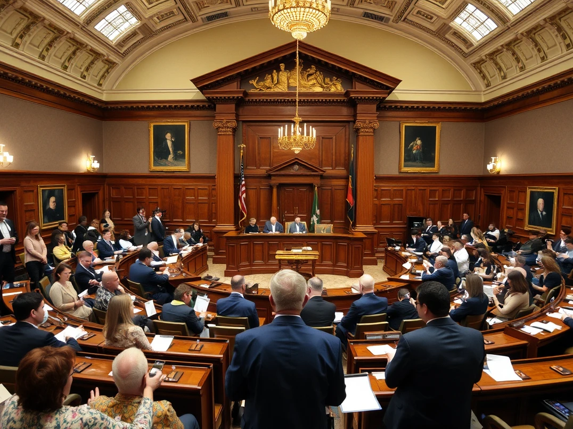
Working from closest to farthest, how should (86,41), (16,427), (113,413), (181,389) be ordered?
(16,427) → (113,413) → (181,389) → (86,41)

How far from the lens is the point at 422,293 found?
231cm

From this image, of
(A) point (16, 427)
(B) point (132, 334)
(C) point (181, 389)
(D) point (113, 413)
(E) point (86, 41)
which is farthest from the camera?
(E) point (86, 41)

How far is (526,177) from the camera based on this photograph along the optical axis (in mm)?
10864

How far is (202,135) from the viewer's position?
43.9 feet

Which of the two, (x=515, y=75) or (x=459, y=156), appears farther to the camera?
(x=459, y=156)

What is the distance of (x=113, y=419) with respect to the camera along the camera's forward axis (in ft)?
6.33

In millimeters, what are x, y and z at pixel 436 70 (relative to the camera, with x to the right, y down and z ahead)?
(5467, -5243, 13149)

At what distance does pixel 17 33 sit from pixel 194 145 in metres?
5.80

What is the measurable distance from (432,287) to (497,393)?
54.7 inches

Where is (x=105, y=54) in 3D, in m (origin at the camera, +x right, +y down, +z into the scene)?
(-6.05, -5.37, 12.18)

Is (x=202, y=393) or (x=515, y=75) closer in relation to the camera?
(x=202, y=393)

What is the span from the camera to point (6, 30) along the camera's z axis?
885 cm

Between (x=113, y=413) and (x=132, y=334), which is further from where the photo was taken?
(x=132, y=334)

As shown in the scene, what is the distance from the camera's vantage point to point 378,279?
10364 mm

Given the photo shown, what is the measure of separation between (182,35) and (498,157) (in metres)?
12.0

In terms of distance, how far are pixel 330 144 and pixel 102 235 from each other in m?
7.88

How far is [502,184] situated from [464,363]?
11998mm

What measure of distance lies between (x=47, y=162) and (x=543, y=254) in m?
12.6

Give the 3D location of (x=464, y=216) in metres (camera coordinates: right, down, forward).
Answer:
(5.97, 0.05, 12.15)

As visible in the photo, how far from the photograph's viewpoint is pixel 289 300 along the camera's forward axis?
6.74ft

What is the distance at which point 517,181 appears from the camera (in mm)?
11372

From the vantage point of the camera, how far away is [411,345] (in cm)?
215
